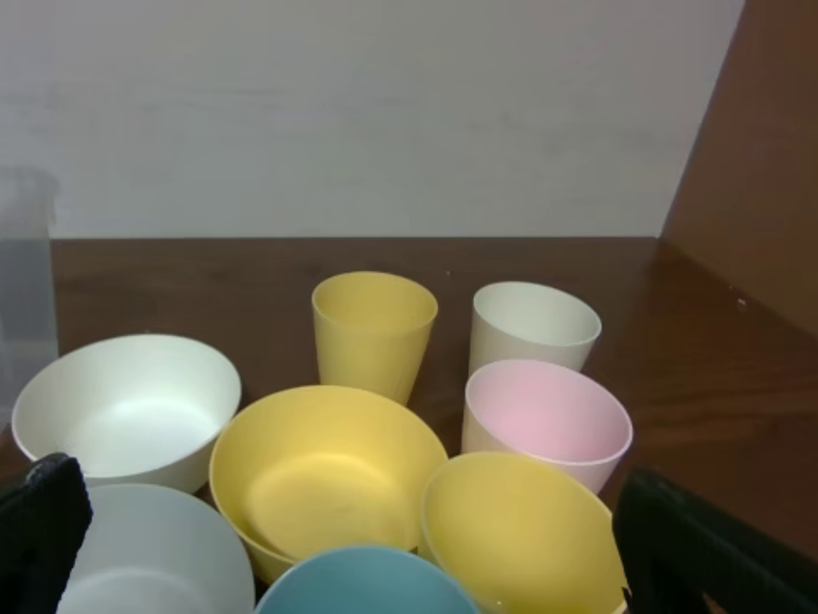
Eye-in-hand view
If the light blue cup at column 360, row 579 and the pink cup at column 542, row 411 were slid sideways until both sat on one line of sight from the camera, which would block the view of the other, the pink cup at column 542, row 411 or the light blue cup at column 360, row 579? The light blue cup.
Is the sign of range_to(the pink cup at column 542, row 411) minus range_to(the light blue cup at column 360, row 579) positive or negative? Positive.
